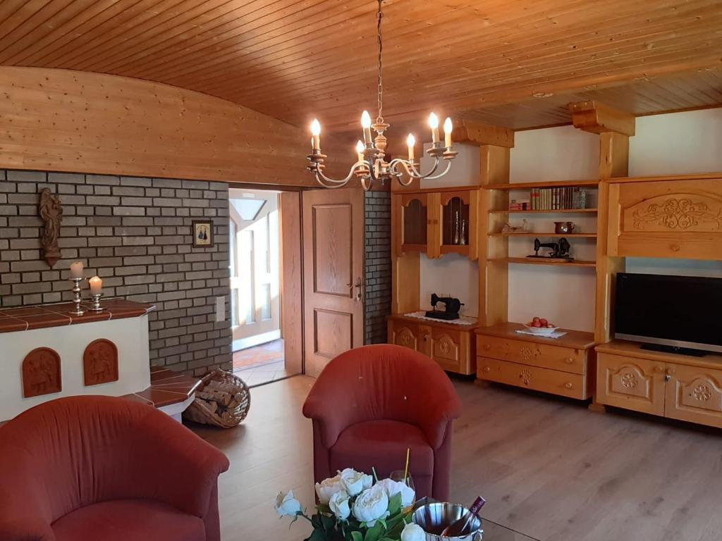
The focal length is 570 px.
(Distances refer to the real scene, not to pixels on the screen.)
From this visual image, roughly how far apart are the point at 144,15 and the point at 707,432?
4527mm

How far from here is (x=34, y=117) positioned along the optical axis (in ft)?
12.8

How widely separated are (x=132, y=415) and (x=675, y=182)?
3.86m

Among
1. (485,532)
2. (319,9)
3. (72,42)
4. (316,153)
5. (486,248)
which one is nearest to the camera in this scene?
(485,532)

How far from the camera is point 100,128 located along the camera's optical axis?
4207 mm

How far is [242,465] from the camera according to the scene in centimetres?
366

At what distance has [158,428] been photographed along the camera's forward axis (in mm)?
2355

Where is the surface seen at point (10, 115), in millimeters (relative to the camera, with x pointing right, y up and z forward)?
(-2326, 1033, 3811)

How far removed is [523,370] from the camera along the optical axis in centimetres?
491

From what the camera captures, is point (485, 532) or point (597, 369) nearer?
point (485, 532)

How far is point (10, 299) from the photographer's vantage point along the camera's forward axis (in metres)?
3.91

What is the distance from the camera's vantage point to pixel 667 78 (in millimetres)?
3469

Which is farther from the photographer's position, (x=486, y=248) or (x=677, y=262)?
(x=486, y=248)

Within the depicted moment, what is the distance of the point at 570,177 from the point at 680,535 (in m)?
3.09

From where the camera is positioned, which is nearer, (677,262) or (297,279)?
(677,262)

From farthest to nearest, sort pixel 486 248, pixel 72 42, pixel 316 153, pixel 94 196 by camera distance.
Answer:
pixel 486 248 → pixel 94 196 → pixel 72 42 → pixel 316 153

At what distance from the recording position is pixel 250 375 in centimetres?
586

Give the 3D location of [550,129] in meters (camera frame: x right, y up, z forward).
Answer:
(1.70, 1.27, 5.16)

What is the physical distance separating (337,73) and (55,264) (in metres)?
2.42

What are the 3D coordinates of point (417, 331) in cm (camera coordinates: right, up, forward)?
(55, -60, 564)

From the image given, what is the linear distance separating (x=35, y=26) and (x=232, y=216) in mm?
3963

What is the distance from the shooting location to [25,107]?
3857 mm

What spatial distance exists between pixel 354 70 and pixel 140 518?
9.42 ft
